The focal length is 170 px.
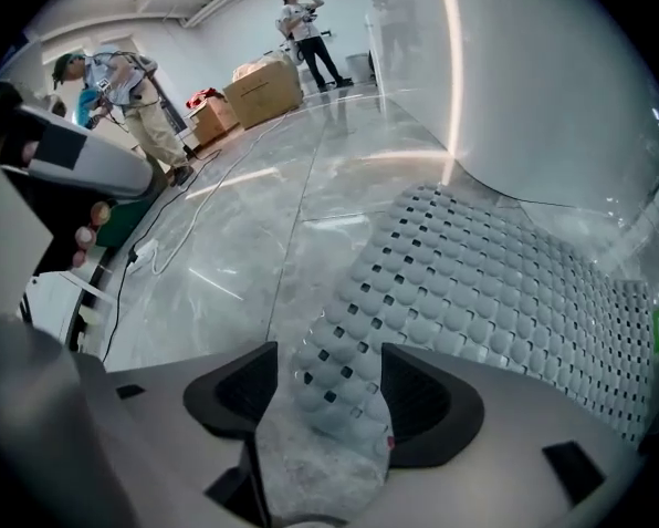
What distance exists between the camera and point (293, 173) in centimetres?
39.7

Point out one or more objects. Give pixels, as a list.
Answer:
- bath mat [493,297]

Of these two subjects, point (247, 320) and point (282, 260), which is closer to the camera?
point (247, 320)

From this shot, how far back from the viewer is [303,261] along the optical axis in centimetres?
23.7

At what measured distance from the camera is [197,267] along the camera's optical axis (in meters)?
0.305

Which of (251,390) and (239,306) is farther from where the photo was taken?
(239,306)

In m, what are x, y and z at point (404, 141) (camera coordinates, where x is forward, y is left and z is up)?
(0.369, -0.203, 0.330)

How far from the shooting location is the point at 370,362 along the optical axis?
146 mm

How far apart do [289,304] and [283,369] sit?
0.255 feet

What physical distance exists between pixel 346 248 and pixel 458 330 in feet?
0.546

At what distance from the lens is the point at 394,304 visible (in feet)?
0.556

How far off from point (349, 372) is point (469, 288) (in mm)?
158

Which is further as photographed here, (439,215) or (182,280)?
(182,280)

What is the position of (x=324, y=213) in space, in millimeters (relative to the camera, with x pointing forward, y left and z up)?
(281, 8, 88)

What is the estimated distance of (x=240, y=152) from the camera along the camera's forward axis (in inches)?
29.36

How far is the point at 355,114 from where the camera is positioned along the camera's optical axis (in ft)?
2.000

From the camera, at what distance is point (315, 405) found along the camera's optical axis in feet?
0.443

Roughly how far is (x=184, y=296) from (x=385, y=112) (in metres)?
0.948
